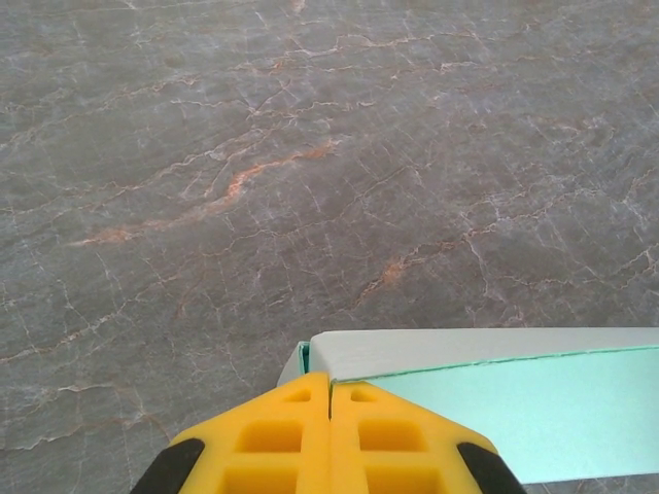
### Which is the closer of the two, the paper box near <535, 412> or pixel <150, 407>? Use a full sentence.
Depth-wise, of the paper box near <535, 412> and pixel <150, 407>, the nearer is the paper box near <535, 412>.

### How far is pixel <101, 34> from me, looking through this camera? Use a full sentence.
Pixel <101, 34> sits 301 mm from the camera.

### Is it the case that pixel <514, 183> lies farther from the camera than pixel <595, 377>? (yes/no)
yes

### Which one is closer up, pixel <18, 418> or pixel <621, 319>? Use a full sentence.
Of pixel <621, 319> and pixel <18, 418>, the one nearer the lens is pixel <18, 418>.

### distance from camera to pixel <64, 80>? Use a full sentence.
From the lens, pixel <64, 80> is about 276 mm away.

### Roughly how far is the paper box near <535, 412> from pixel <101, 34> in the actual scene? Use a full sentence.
distance from the paper box near <535, 412> to pixel <101, 34> is roughly 361 mm

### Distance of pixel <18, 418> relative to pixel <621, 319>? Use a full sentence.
Pixel <18, 418> lies at a distance from pixel <621, 319> of about 346 mm.

